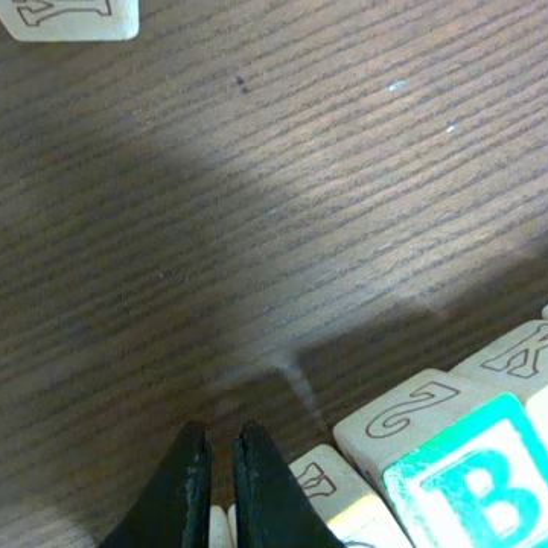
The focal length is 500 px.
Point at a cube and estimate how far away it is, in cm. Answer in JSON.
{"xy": [439, 439], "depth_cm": 9.1}
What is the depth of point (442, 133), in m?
0.12
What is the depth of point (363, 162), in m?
0.12
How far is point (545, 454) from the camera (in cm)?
9.0
